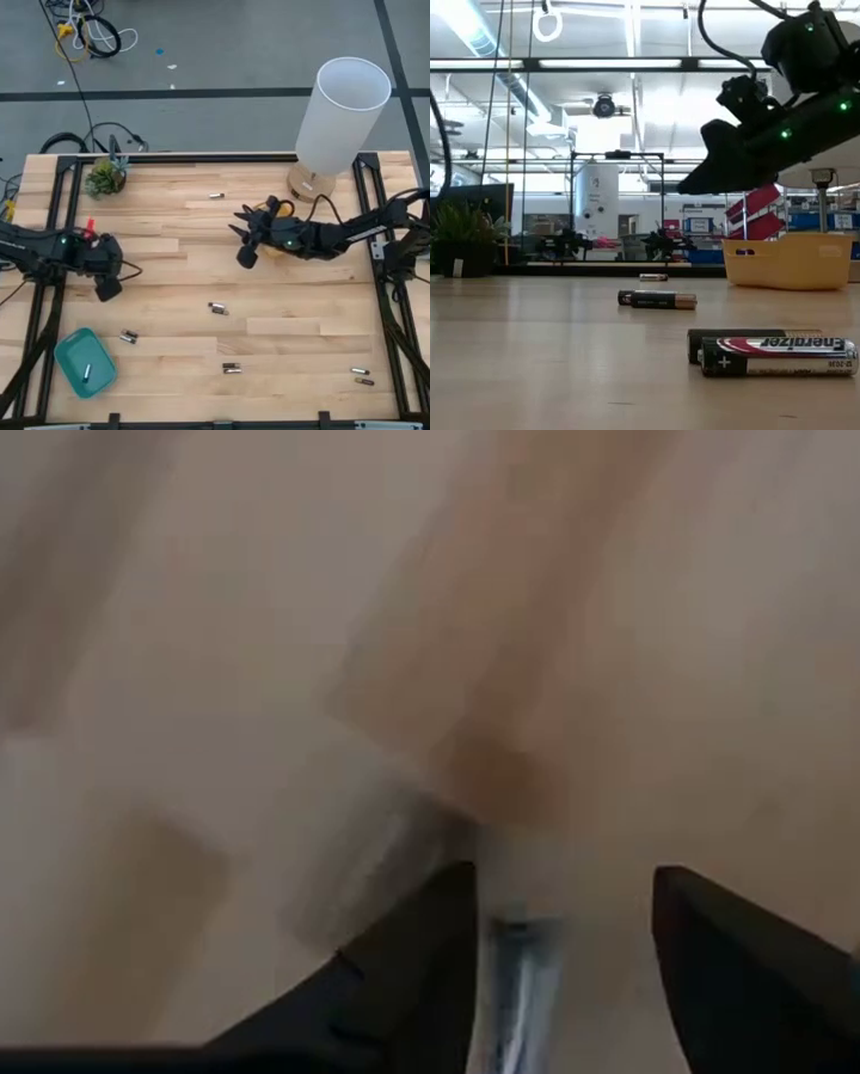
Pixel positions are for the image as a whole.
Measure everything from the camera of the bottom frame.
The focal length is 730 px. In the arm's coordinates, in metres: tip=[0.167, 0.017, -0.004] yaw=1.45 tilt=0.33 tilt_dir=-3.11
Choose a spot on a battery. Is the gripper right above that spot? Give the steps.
Battery: pixel (510, 1010)
Spot straight below the gripper: (562, 889)
Gap right in the picture: about -0.008 m
Gap up in the picture: about -0.020 m
Picture right, in the arm's axes = (cos(yaw), sin(yaw)) = (cos(1.45), sin(1.45)) = (0.121, 0.993)
Picture up, in the arm's axes = (-sin(yaw), cos(yaw)) = (-0.993, 0.121)
Move = gap right * picture right + gap up * picture up = -0.008 * (0.121, 0.993) + (-0.020) * (-0.993, 0.121) = (0.019, -0.010) m
Target = tip + move = (0.167, 0.017) + (0.019, -0.010) = (0.186, 0.007) m
Distance to move = sqrt(0.019^2 + (-0.010)^2) = 0.021 m
Lined up (within 0.02 m)? 0.021 >= 0.02, so no
